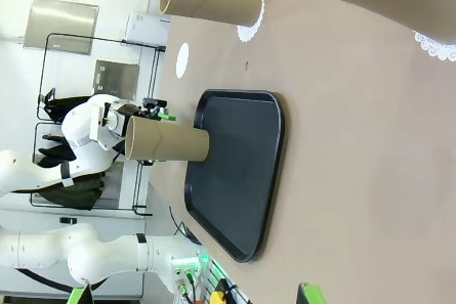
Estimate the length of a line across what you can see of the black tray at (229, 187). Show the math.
Physical size: about 26.3 cm
Edge pixels: (221, 244), (244, 91)
Size in the image = sqrt((244 - 221)^2 + (244 - 91)^2) = 155 px
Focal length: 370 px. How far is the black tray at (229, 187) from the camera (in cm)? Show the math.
Distance = focal length * physical size / size in the image = 370 * 26.3 / 155 = 62.8 cm
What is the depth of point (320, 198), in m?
0.415
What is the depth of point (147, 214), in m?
4.622
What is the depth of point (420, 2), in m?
0.192
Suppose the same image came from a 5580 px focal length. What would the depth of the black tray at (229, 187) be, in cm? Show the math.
Distance = focal length * physical size / size in the image = 5580 * 26.3 / 155 = 946.8 cm
